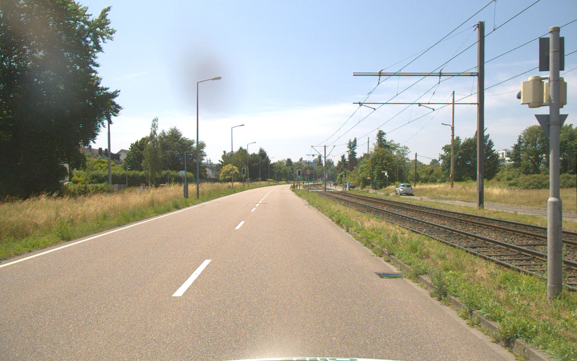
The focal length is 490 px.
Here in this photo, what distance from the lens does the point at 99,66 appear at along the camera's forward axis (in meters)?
35.4

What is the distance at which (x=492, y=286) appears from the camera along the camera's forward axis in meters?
6.73

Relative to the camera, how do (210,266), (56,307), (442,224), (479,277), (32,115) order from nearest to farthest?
(56,307), (479,277), (210,266), (442,224), (32,115)

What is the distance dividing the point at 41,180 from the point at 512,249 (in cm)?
3534

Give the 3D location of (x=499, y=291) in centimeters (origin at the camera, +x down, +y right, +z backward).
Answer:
(133, 252, -593)

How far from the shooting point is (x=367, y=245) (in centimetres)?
1177

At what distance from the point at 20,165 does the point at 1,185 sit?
3.80 meters

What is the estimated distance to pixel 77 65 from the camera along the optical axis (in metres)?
33.4

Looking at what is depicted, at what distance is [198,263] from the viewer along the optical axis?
9092 mm

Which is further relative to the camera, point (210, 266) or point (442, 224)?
point (442, 224)

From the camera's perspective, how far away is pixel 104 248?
36.6 feet

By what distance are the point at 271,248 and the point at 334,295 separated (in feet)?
15.7

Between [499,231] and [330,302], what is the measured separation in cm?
1388

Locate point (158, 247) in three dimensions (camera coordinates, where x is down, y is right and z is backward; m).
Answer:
(1.55, -3.15, -11.36)

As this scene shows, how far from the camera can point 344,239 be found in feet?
43.3

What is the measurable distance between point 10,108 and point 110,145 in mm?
25091

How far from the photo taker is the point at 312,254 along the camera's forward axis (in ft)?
33.7

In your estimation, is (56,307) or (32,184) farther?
(32,184)

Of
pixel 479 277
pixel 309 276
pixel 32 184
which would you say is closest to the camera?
pixel 479 277

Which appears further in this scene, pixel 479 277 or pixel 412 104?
pixel 412 104

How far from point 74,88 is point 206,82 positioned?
891cm

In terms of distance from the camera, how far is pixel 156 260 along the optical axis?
9.29 m

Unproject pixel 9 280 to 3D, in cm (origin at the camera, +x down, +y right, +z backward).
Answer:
(152, -442, -755)
